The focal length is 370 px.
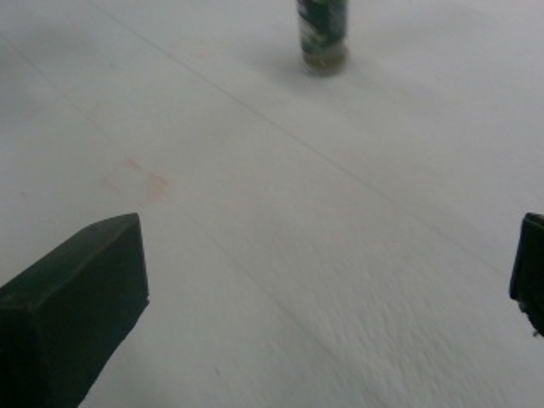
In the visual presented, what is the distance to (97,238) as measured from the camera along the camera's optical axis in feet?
0.25

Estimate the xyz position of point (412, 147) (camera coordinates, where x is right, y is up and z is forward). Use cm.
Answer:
(9.3, 3.8, 24.0)

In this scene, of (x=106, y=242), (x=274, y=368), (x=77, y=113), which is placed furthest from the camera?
(x=77, y=113)

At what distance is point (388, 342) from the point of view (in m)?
0.18

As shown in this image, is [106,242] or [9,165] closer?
[106,242]

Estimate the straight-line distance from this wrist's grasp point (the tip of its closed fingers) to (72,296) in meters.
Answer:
0.07

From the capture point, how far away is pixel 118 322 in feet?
0.25

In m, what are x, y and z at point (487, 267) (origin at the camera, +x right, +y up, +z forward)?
(0.114, -0.034, 0.188)

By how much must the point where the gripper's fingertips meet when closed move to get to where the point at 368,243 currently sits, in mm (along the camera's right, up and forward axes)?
(39, -14, 95)

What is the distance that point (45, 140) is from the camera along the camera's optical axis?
298 millimetres

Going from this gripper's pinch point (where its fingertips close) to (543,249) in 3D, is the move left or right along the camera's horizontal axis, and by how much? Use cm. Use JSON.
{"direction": "right", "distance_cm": 4.4}

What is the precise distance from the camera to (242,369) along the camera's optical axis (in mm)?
180

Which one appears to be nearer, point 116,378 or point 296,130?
point 116,378

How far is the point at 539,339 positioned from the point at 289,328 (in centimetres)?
11.9

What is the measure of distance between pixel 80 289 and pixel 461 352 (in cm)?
16.9

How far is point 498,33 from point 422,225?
20.1 cm

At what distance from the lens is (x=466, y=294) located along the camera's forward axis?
182mm

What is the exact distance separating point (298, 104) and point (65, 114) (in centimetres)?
19.3

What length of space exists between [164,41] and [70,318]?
344 mm

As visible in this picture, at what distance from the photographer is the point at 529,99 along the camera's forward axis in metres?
0.25

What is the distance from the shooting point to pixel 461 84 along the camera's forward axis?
0.27m

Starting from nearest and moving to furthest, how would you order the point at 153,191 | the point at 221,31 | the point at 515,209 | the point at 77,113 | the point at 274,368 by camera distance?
the point at 274,368, the point at 515,209, the point at 153,191, the point at 77,113, the point at 221,31

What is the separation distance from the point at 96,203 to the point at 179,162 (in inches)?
2.41

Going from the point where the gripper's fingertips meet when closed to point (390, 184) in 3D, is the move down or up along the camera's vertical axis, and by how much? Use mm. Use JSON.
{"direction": "up", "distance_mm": 21}

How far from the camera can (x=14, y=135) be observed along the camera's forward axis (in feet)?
1.00

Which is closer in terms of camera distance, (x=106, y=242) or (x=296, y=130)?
(x=106, y=242)

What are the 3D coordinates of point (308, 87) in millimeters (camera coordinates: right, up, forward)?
(29, 91, 288)
